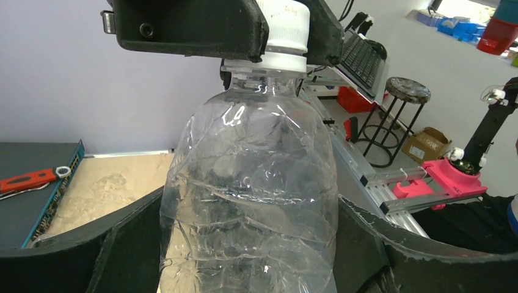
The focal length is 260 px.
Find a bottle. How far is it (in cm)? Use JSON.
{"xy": [248, 210], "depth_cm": 9.1}
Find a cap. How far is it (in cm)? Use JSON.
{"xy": [284, 12], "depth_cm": 8.7}
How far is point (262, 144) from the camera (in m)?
0.090
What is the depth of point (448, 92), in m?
2.339
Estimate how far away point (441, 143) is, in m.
2.293
